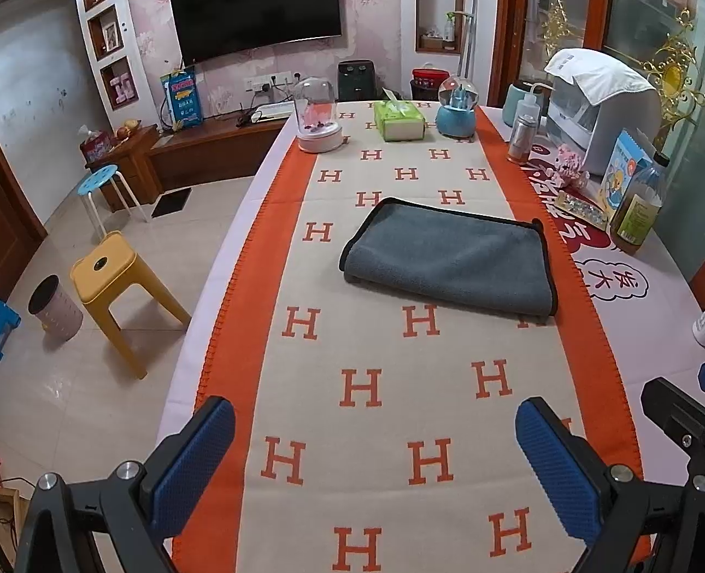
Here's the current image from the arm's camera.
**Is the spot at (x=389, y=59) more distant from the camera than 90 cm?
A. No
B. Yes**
B

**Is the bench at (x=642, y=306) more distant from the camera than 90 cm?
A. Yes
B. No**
B

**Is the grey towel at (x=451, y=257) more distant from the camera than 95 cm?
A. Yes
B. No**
B

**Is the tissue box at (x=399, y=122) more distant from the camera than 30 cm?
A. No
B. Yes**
B

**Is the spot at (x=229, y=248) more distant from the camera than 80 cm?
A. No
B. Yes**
A

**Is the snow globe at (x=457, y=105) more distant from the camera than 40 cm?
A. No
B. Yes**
B

